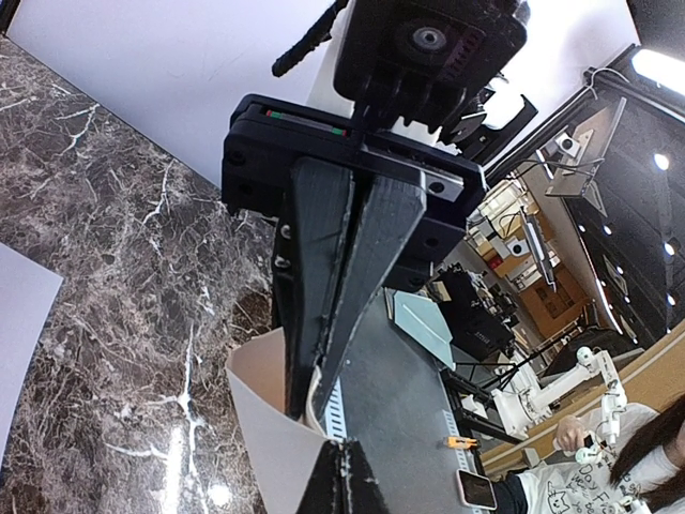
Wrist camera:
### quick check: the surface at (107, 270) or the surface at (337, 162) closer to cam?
the surface at (337, 162)

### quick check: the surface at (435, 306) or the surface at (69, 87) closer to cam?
the surface at (69, 87)

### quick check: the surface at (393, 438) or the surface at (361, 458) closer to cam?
the surface at (361, 458)

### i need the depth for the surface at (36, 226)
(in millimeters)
301 mm

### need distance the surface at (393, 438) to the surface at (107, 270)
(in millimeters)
478 mm

